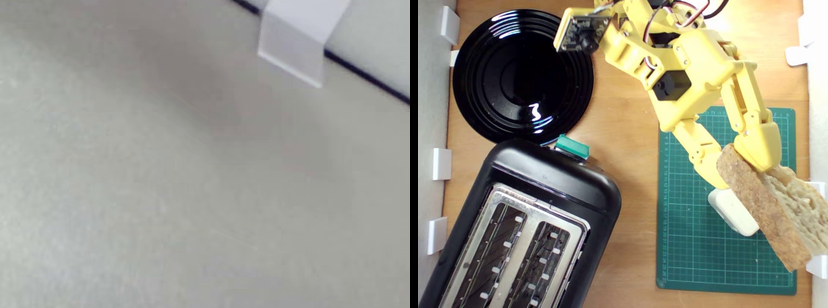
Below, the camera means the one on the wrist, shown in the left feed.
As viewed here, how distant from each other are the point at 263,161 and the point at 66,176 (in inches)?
6.63

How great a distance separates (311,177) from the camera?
51.0cm

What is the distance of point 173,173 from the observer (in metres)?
0.462

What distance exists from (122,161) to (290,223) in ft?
0.515

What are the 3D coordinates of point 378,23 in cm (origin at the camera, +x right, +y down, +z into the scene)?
(18.3, -14.0, 57.2)

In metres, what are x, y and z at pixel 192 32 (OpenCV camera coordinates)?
(-0.011, -0.110, 0.512)

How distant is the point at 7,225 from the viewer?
41.2 cm

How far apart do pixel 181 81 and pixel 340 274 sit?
0.225 meters

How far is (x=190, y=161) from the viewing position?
47.1 centimetres

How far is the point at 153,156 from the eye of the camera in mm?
459

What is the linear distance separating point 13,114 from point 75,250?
0.355ft

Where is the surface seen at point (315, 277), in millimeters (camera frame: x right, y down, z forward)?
(98, 111, 480)

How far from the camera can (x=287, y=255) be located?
1.570ft

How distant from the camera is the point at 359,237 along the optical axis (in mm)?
508

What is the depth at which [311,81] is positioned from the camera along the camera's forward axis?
55.0 cm

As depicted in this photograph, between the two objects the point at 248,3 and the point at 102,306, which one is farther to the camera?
the point at 248,3

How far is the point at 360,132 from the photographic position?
21.71 inches

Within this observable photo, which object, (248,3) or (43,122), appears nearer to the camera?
(43,122)

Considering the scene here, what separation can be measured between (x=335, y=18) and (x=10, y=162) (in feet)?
1.143

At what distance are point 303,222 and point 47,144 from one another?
224 millimetres
